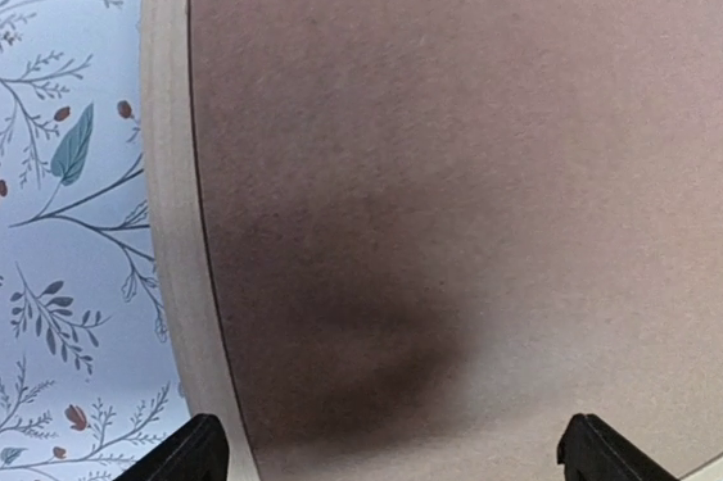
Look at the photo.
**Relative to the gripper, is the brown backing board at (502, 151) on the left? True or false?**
False

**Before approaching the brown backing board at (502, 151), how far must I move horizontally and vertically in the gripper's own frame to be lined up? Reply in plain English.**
Aligning the claw with the brown backing board at (502, 151) in the gripper's own frame takes 3.4 cm right and 4.9 cm up.

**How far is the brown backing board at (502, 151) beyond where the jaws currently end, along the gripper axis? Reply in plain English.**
Moving straight along its axis, the tool tip reaches the level of the brown backing board at (502, 151) after 7.0 cm.

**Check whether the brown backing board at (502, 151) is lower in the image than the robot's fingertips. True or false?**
False.

